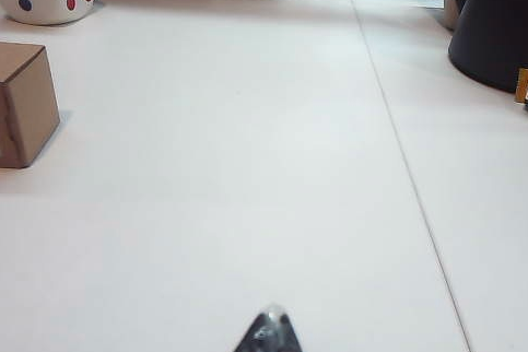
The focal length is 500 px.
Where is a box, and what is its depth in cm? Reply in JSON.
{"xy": [10, 106], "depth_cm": 32.3}
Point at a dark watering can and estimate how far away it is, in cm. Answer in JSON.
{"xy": [525, 16], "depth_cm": 49.6}
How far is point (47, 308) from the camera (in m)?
0.254
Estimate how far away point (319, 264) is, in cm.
29.7
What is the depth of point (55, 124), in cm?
38.8
